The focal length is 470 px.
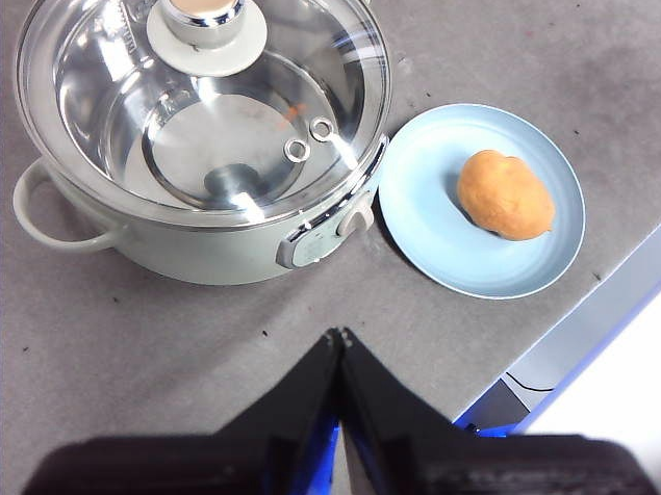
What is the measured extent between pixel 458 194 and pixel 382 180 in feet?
0.234

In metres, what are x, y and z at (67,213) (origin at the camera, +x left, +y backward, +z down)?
(0.227, -0.413, -0.029)

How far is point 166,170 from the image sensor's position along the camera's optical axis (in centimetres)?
39.0

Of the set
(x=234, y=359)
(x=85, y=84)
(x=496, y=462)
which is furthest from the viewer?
(x=234, y=359)

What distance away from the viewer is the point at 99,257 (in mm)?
403

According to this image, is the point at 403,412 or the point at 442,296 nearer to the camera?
the point at 403,412

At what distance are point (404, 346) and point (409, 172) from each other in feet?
0.545

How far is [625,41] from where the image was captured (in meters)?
0.551

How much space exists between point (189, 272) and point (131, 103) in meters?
0.151

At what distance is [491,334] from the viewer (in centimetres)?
41.4

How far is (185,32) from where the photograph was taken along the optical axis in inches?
10.54

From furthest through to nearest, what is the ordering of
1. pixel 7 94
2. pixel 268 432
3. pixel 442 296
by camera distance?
pixel 7 94, pixel 442 296, pixel 268 432

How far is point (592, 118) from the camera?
507 mm

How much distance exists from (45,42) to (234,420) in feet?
1.064

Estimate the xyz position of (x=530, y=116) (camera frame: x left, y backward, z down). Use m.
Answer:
(-0.211, -0.499, -0.138)

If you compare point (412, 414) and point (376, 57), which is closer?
point (412, 414)

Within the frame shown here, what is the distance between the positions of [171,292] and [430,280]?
225 millimetres

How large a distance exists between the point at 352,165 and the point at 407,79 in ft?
0.788

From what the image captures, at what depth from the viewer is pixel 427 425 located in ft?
0.262

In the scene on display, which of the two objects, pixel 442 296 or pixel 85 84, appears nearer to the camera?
pixel 85 84

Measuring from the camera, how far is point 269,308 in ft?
1.320

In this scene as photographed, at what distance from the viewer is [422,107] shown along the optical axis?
1.603 feet

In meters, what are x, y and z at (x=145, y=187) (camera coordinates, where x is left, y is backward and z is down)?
(0.145, -0.375, -0.047)
